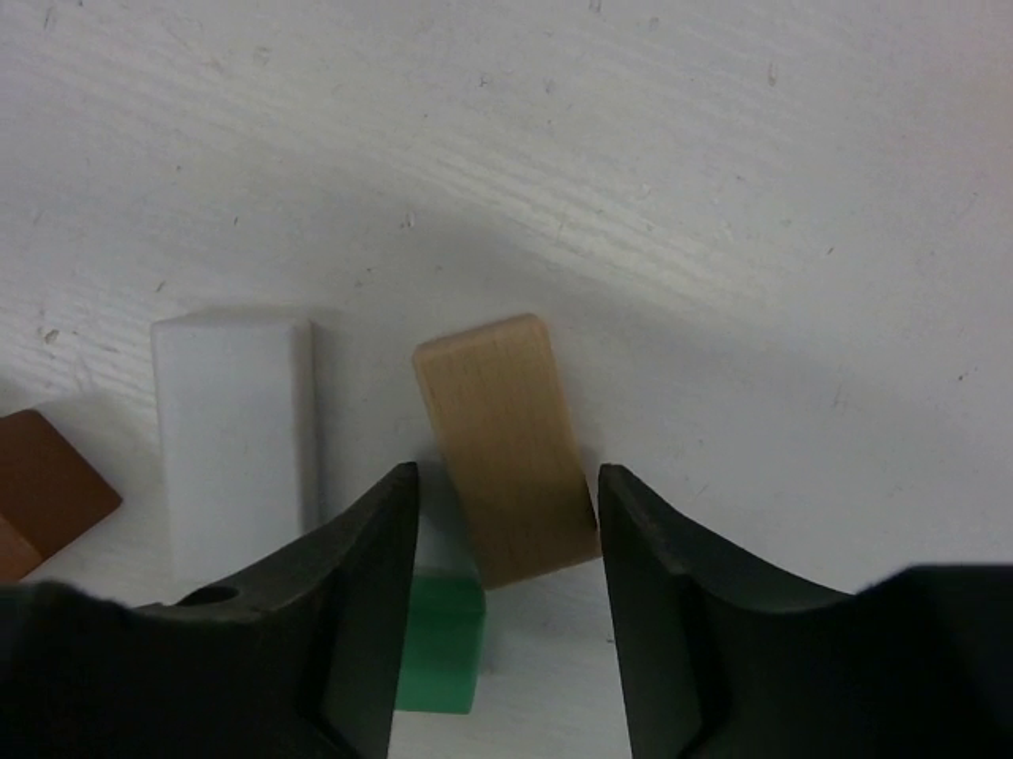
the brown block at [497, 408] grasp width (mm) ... 29
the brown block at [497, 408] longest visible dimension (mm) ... 60
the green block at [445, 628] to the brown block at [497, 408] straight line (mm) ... 54
